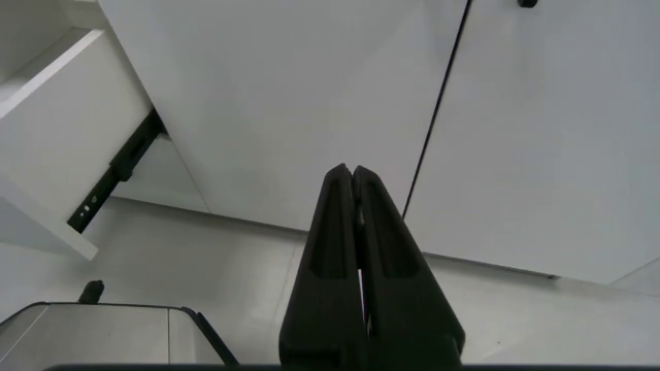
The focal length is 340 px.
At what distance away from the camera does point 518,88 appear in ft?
1.093

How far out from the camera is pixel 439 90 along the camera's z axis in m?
0.352

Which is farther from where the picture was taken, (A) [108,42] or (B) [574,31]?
(A) [108,42]

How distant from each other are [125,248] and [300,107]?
57.8 centimetres

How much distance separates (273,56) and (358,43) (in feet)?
0.307

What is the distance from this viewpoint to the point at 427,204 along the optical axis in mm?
506

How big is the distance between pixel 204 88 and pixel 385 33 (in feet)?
0.763

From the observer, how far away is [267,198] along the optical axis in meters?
0.586

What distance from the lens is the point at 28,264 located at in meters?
0.725

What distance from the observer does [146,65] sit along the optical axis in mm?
411

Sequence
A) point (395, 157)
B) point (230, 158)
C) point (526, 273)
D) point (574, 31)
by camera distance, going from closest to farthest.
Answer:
point (574, 31) → point (395, 157) → point (230, 158) → point (526, 273)

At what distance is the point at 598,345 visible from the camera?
24.25 inches

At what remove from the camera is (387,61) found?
338 mm

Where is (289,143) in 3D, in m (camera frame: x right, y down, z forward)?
(-0.056, -0.061, 0.464)

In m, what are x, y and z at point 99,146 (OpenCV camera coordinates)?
(-0.286, -0.052, 0.415)

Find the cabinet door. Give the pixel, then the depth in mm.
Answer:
(308, 103), 401 mm

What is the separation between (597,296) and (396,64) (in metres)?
0.659

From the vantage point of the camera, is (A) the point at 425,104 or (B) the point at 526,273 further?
(B) the point at 526,273
